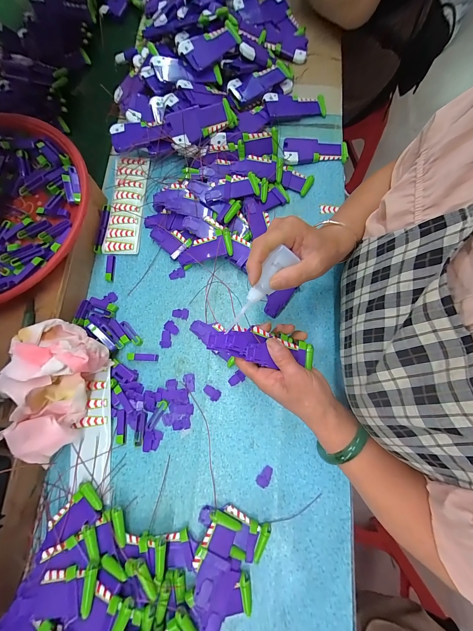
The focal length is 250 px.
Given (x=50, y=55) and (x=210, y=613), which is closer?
(x=210, y=613)

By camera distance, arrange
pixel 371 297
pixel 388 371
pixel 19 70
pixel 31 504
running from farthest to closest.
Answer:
pixel 19 70, pixel 31 504, pixel 371 297, pixel 388 371

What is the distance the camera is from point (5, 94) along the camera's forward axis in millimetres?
505

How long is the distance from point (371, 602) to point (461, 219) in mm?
726

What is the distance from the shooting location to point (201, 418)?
0.372m

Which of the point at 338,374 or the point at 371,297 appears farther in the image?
the point at 338,374

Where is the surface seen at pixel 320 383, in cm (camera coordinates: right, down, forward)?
(9.8, 8.0, 29.7)

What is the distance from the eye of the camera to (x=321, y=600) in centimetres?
31.8

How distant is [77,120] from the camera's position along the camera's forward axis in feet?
1.689

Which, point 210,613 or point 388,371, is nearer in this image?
point 388,371

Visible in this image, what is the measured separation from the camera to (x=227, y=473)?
0.354 meters

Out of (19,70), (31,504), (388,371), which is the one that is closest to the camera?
(388,371)

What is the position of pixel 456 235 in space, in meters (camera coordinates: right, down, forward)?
(0.181, -0.066, 0.210)

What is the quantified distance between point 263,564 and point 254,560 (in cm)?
1.3

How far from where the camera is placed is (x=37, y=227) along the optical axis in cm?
37.0

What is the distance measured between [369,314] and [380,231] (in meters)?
0.099

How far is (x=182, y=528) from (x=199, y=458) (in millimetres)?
85

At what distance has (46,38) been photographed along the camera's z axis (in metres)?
0.527

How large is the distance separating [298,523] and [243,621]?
0.129 meters

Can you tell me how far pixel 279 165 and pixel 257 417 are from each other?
41.9cm

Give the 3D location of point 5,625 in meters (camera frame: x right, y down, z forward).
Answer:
(-0.251, 0.336, 0.277)

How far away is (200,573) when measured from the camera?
1.012 ft

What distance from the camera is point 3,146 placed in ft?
1.251
